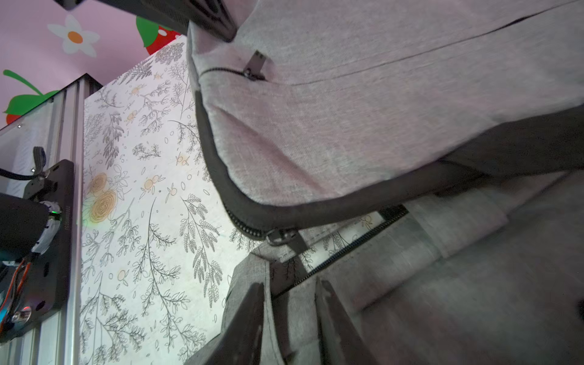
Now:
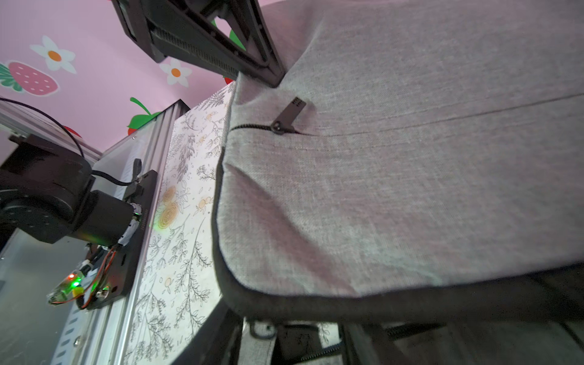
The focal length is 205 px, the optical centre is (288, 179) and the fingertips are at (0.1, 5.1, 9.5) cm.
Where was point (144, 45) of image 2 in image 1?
out of view
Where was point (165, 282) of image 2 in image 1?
[118, 276]
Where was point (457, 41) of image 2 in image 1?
[378, 3]
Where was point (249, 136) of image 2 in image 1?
[225, 78]
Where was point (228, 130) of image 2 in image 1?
[198, 74]
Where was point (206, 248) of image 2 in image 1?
[166, 226]
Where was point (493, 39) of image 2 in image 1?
[402, 3]
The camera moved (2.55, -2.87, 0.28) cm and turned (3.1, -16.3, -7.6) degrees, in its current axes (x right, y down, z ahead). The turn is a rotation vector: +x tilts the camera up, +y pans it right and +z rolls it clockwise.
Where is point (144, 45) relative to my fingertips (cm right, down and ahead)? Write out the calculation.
In image 1: out of view, so can't triangulate
Depth: about 13.6 cm
Right of the camera: about -9.6 cm
Down from the camera: about -8.3 cm
Offset = (right, down, depth) - fingertips = (-9.6, -8.3, 13.6) - (0.1, 5.1, 9.5) = (-9.7, -13.4, 4.1) cm
If I closed now, would that point be between the fingertips? no
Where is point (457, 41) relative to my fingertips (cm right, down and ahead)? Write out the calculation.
In image 1: (378, 3)
Lens distortion: small, but non-square pixels can throw off triangulation
Depth: about 11.7 cm
Right of the camera: about 9.7 cm
Down from the camera: about -7.4 cm
Offset = (right, down, depth) - fingertips = (9.7, -7.4, 11.7) - (0.1, 5.1, 9.5) = (9.6, -12.5, 2.2) cm
If I closed now, would that point be between the fingertips? no
